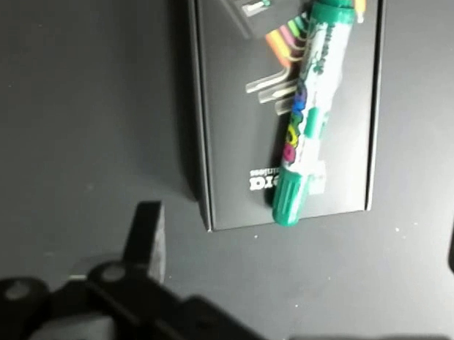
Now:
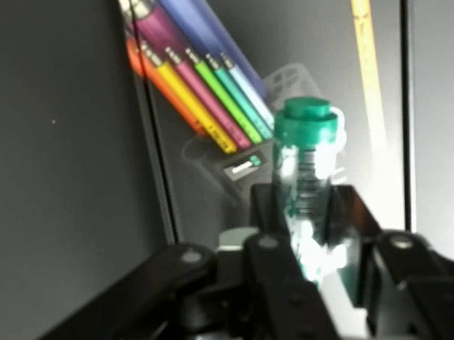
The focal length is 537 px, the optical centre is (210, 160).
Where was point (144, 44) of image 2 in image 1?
out of view
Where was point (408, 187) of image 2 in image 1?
[378, 40]
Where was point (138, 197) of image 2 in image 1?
[167, 39]
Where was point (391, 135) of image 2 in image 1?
out of view
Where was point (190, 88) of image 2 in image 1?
out of view
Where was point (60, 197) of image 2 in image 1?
[106, 33]
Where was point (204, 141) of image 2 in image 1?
out of view
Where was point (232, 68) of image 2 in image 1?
out of view
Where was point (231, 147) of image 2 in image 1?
out of view
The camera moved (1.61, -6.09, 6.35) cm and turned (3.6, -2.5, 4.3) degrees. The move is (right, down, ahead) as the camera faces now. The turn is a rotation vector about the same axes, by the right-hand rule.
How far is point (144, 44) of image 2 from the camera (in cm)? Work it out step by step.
Same point in image 1: out of view, so can't triangulate
Estimated depth ≈ 17.4 cm
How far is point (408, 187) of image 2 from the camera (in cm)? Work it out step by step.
Same point in image 1: (378, 40)
Lens distortion: small
Corrected for the turn = (378, 40) rotated by (-3.6, 2.5, -4.3) degrees = (393, 60)
Parallax in y = 60 − 187 = -127 px
Pixels from centre = 60 − 160 = -100 px
Depth = (focal length × move down − pixels from centre × move ahead) / parallax = (537 × (-6.09) − (-100) × 6.35) / (-127) = (-3270.33 − (-635)) / (-127) = -2635.33 / (-127) = 20.8 cm
